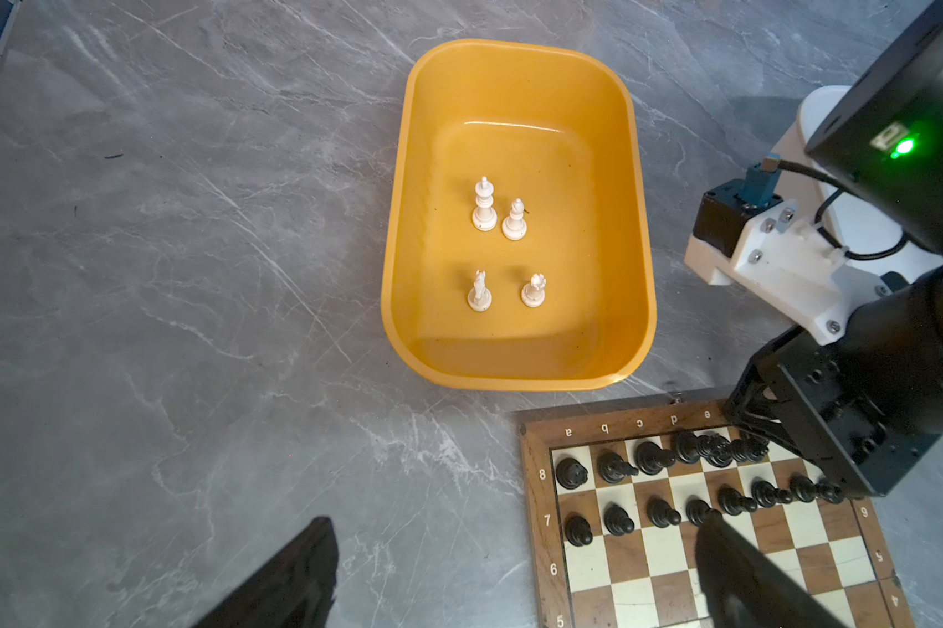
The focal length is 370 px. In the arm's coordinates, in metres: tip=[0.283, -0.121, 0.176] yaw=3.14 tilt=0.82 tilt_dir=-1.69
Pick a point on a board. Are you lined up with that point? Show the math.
Board: at (622, 601)
Where the gripper would land if lowered vertically: (485, 497)
Error right in the picture ~ 0.084 m
Error up in the picture ~ -0.054 m
Picture right, in the arm's axes = (cos(yaw), sin(yaw)) = (cos(3.14), sin(3.14)) = (-1.000, 0.002)
Picture up, in the arm's axes = (-sin(yaw), cos(yaw)) = (-0.002, -1.000)
Move = error right * picture right + error up * picture up = 0.084 * (-1.000, 0.002) + (-0.054) * (-0.002, -1.000) = (-0.084, 0.054) m
New position = tip + move = (0.283, -0.121) + (-0.084, 0.054) = (0.199, -0.067) m
Length of the move = sqrt((-0.084)**2 + 0.054**2) = 0.100 m
Lined up (within 0.02 m)? 0.100 >= 0.02, so no
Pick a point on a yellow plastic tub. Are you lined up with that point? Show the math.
Yellow plastic tub: at (518, 114)
Where the gripper would land if lowered vertically: (485, 497)
Error right in the picture ~ 0.022 m
Error up in the picture ~ 0.289 m
Picture right, in the arm's axes = (cos(yaw), sin(yaw)) = (cos(3.14), sin(3.14)) = (-1.000, 0.002)
Picture up, in the arm's axes = (-sin(yaw), cos(yaw)) = (-0.002, -1.000)
Move = error right * picture right + error up * picture up = 0.022 * (-1.000, 0.002) + 0.289 * (-0.002, -1.000) = (-0.023, -0.289) m
New position = tip + move = (0.283, -0.121) + (-0.023, -0.289) = (0.260, -0.410) m
Length of the move = sqrt((-0.023)**2 + (-0.289)**2) = 0.290 m
Lined up (within 0.02 m)? 0.290 >= 0.02, so no
